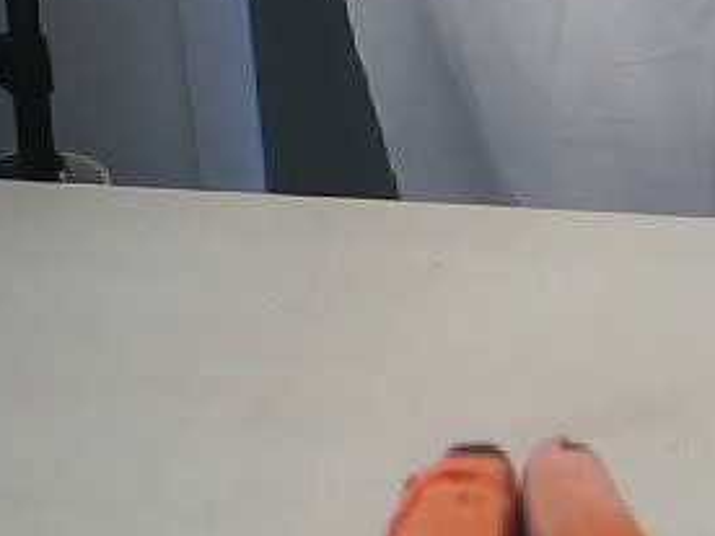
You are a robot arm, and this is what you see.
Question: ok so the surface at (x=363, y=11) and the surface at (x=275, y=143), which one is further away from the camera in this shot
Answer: the surface at (x=275, y=143)

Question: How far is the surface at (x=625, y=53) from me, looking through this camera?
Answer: 84cm

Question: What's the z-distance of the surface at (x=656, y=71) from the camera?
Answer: 84cm

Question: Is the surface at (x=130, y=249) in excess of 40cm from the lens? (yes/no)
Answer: yes

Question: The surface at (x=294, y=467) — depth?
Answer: 52cm

